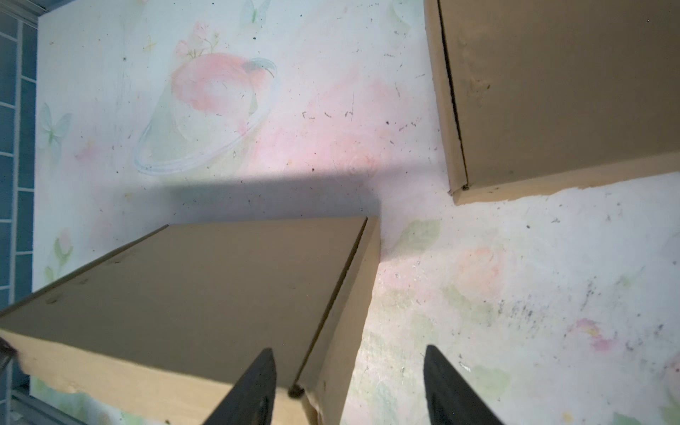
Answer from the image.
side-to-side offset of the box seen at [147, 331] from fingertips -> Best guess: 12.0 cm left.
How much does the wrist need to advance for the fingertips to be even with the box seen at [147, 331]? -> Approx. 4.2 cm.
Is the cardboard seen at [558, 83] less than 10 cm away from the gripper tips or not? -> No
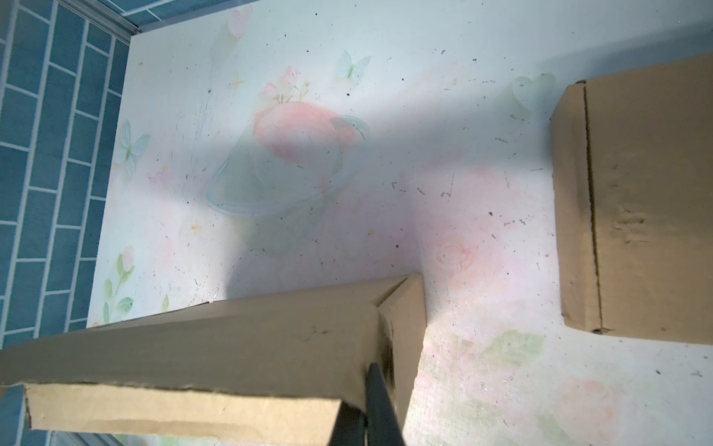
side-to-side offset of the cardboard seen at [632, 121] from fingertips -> Best guess: 17.7 cm right.
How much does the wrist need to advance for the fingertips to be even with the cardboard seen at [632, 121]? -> Approx. 11.3 cm.
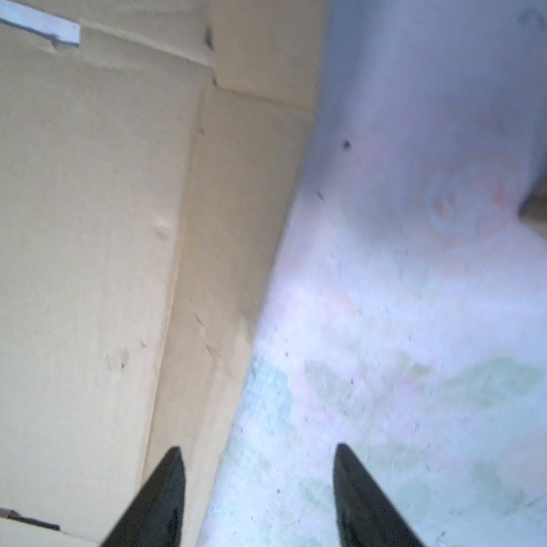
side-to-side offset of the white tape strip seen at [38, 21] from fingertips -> Best guess: 7.6 cm left.
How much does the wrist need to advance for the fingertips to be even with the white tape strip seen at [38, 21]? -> Approx. 7.9 cm.
